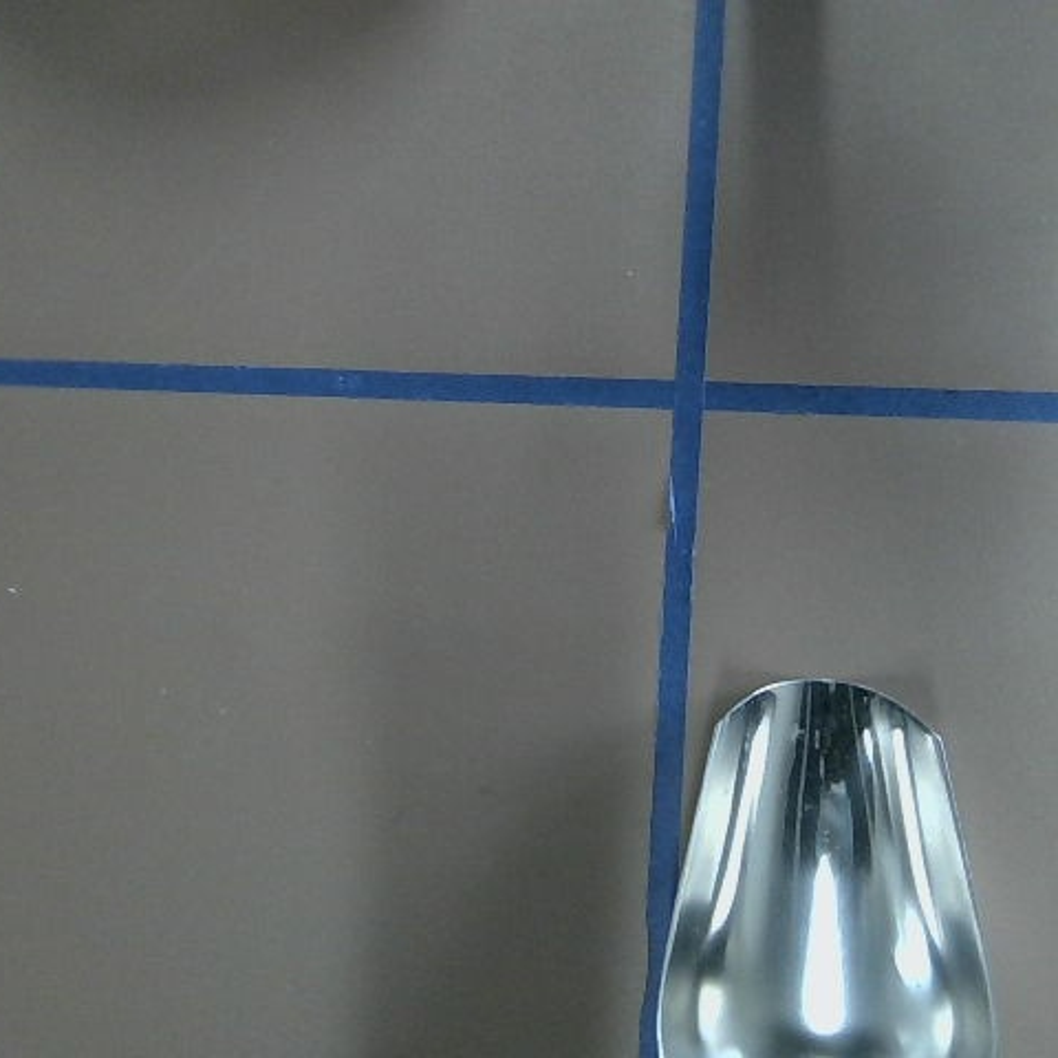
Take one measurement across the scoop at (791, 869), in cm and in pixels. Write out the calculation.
Real size ≈ 8.8 cm
Opposite edges: (684, 869), (968, 869)
Size in the image = 968 - 684 = 284 px
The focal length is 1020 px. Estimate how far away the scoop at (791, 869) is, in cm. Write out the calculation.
Distance = focal length × real size / size in the image = 1020 × 8.8 / 284 = 31.6 cm
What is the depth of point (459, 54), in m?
0.36
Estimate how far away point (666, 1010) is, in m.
0.32
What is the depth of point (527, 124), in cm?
36.0
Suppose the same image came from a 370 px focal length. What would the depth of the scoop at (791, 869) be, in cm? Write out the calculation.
Distance = focal length × real size / size in the image = 370 × 8.8 / 284 = 11.5 cm
